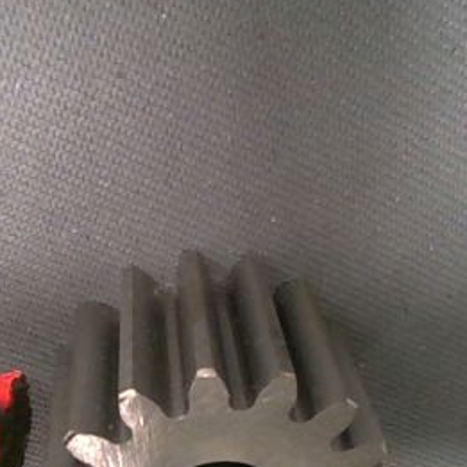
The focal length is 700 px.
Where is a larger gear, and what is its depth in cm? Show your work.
Location: (215, 455)
Edges: (50, 444), (372, 415)
Apparent span = sqrt((372 - 50)^2 + (444 - 415)^2) = 323 px
Real span: about 3.8 cm
Depth = focal length * real span / apparent span = 700 * 3.8 / 323 = 8.2 cm
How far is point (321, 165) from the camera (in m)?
0.090
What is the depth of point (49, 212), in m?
0.090
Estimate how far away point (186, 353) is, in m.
0.079
